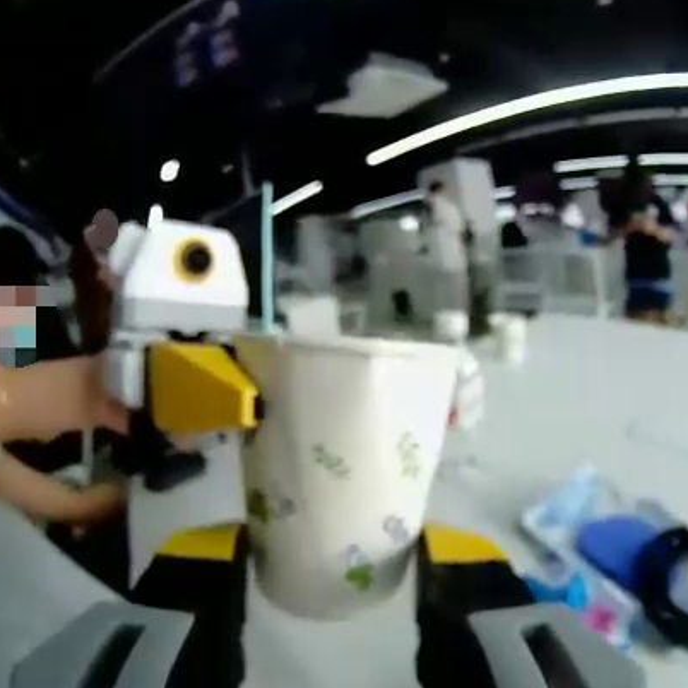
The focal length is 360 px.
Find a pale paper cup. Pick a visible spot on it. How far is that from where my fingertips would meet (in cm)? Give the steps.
Where the fingertips would meet: pixel (355, 513), depth: about 12.8 cm
Pale paper cup: pixel (344, 471), depth: about 7.7 cm
Ahead = object depth - fingertip depth = 7.7 - 12.8 = -5.1 cm
Right of the fingertips: about -0.7 cm
Down from the fingertips: about -3.2 cm
Total distance = sqrt(ahead^2 + right^2 + down^2) = sqrt((-5.1)^2 + (-0.7)^2 + (-3.2)^2) = 6.1 cm
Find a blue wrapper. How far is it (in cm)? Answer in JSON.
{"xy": [567, 522], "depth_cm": 24.8}
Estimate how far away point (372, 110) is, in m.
2.80
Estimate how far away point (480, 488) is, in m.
0.34
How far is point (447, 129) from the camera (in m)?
3.20
